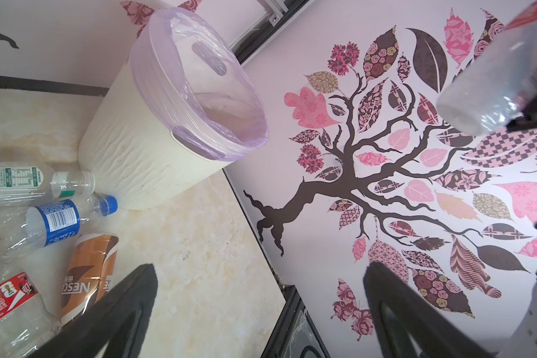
Suppose the image is cut in two down the middle and only the right piece is saved. Is the bottle near [36, 226] in the saved piece? Answer in JSON.

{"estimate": "no"}

Cropping away the half of the image without the bottle near [36, 226], which half would be kept, right or left? Answer in JSON.

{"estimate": "left"}

